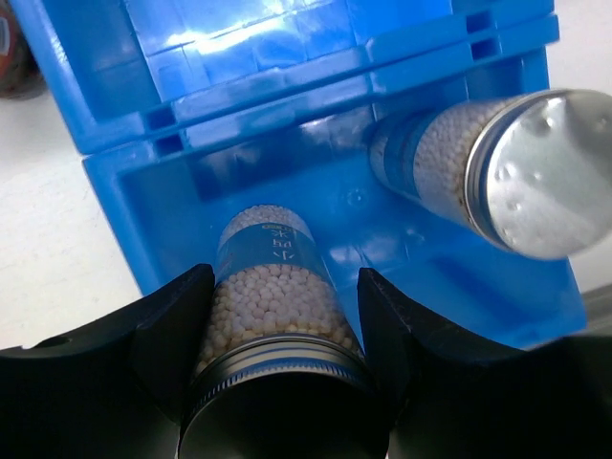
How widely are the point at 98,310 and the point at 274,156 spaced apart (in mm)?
180

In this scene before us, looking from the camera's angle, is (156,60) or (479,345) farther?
(156,60)

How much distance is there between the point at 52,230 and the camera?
0.270 meters

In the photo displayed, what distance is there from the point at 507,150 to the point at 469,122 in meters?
0.026

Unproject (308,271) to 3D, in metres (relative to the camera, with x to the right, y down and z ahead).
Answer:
(0.004, 0.014, 0.143)

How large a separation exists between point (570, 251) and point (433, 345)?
3.79 inches

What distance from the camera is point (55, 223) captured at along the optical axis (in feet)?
0.881

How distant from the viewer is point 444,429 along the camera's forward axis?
6.3 cm

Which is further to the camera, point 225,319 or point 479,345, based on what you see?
point 225,319

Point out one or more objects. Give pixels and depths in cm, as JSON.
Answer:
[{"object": "white silver-topped cylinder", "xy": [275, 304], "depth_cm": 11.4}]

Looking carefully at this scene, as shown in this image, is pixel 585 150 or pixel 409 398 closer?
pixel 409 398

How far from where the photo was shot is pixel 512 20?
5.94 inches

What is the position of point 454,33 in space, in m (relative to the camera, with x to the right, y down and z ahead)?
(0.063, -0.081, 0.151)

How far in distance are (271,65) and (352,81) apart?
117mm

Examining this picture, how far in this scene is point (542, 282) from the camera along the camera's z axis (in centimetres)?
22.3

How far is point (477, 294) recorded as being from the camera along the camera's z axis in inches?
9.14

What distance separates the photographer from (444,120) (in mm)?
164

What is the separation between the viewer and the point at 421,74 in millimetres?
154
